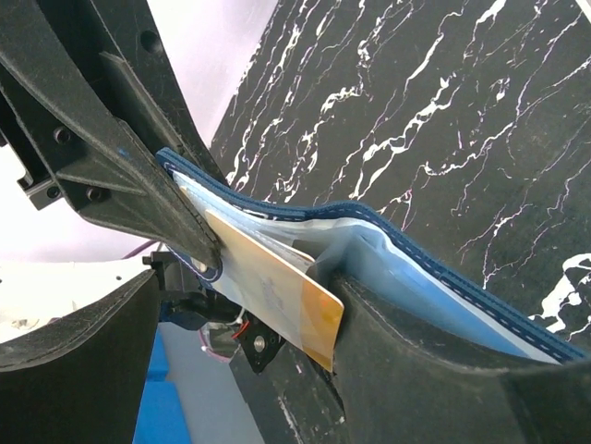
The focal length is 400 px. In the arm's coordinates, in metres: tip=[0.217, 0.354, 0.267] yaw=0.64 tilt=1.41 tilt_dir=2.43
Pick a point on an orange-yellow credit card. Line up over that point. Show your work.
Orange-yellow credit card: pixel (288, 301)
Where the gripper would land: (226, 273)
Offset right in the picture ~ 0.022 m
Offset up in the picture ~ -0.014 m
Picture right, in the arm's axes = (cos(yaw), sin(yaw)) = (cos(0.64), sin(0.64)) = (0.802, 0.597)
Picture up, in the arm's axes = (-sin(yaw), cos(yaw)) = (-0.597, 0.802)
Move = offset right * picture right + offset up * picture up = 0.022 * (0.802, 0.597) + (-0.014) * (-0.597, 0.802) = (0.026, 0.002) m
New position = tip + move = (0.217, 0.354) + (0.026, 0.002) = (0.243, 0.356) m
Distance to move = sqrt(0.026**2 + 0.002**2) = 0.026 m
Lined up to begin with (within 0.02 m)? 0.026 >= 0.02, so no
